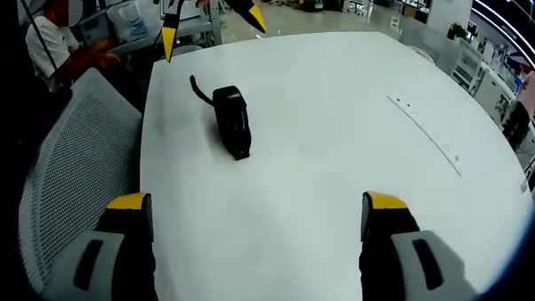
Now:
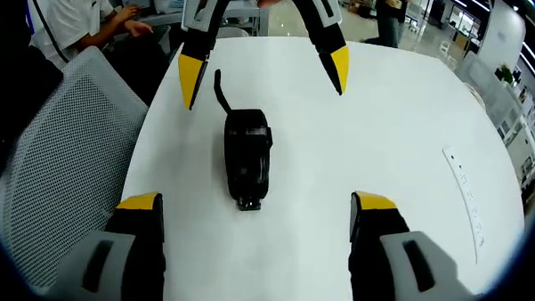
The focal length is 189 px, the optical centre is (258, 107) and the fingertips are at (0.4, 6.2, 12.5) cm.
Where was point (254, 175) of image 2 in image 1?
[239, 126]
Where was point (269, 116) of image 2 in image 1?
[241, 90]
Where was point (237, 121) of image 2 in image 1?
[221, 94]
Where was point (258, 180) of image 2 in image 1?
[242, 128]
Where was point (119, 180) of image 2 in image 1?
[132, 171]
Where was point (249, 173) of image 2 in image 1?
[238, 126]
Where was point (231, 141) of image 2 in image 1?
[218, 106]
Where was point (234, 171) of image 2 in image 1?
[226, 126]
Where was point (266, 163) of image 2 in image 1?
[246, 117]
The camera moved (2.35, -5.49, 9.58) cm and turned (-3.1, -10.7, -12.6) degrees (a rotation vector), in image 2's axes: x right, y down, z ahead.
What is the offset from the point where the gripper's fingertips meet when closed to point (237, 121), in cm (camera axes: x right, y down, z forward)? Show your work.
In image 1: (221, 94)
Lens distortion: small
Corrected for the turn = (221, 94) rotated by (3.1, 10.7, 12.6) degrees = (261, 80)
Parallax in y = 80 - 121 = -41 px
Pixels from centre = 80 - 107 = -27 px
Depth = (focal length * move down - pixels from centre * move ahead) / parallax = (189 * (-5.49) - (-27) * 9.58) / (-41) = (-1037.61 - (-258.66)) / (-41) = -778.95 / (-41) = 19.0 cm
Right of the camera = (x - centre x) * depth / focal length = (237 - 258) * 19.0 / 189 = -2.1 cm
Down from the camera = (y - centre y) * depth / focal length = (121 - 107) * 19.0 / 189 = 1.4 cm
Offset = (right, down, depth) - fingertips = (-2.1, 1.4, 19.0) - (0.4, 6.2, 12.5) = (-2.5, -4.8, 6.5) cm
Is that point where the fingertips would close? no
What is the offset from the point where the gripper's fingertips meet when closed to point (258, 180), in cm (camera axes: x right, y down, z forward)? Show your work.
In image 1: (242, 128)
Lens distortion: small
Corrected for the turn = (242, 128) rotated by (3.1, 10.7, 12.6) degrees = (274, 118)
Parallax in y = 118 - 180 = -62 px
Pixels from centre = 118 - 107 = 11 px
Depth = (focal length * move down - pixels from centre * move ahead) / parallax = (189 * (-5.49) - 11 * 9.58) / (-62) = (-1037.61 - 105.38) / (-62) = -1142.99 / (-62) = 18.4 cm
Right of the camera ~ 0.0 cm
Down from the camera ~ 7.5 cm
Offset = (right, down, depth) - fingertips = (0.0, 7.5, 18.4) - (0.4, 6.2, 12.5) = (-0.4, 1.3, 5.9) cm
Is that point where the fingertips would close? no
